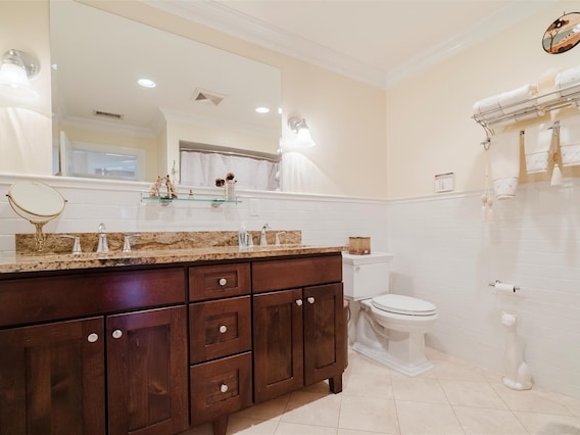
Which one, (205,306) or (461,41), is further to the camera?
(461,41)

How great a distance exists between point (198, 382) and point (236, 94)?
6.02 ft

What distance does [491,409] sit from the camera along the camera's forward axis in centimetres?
159

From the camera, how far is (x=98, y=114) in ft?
5.76

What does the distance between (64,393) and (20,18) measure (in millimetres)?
1815

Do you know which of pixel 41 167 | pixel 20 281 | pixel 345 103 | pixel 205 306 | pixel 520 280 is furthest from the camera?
pixel 345 103

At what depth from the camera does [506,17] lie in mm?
1970

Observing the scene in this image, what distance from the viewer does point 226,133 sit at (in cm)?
213

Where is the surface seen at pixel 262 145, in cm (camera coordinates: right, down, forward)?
(-20, -55, 225)

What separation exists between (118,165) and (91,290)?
0.88 m

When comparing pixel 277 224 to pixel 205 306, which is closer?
pixel 205 306

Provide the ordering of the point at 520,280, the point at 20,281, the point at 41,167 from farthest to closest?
the point at 520,280, the point at 41,167, the point at 20,281

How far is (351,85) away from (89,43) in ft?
6.45

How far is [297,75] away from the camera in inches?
94.6

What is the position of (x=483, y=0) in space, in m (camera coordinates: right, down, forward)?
(1.29, -1.44, 1.90)

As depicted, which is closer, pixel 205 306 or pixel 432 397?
pixel 205 306

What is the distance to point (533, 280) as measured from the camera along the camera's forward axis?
6.07 ft

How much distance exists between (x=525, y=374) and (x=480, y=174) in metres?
1.36

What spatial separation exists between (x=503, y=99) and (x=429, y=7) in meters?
0.82

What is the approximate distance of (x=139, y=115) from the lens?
186 cm

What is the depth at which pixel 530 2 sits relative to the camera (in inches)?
72.7

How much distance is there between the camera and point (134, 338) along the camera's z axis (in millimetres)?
1214

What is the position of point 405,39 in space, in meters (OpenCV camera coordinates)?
(0.94, -1.43, 2.33)
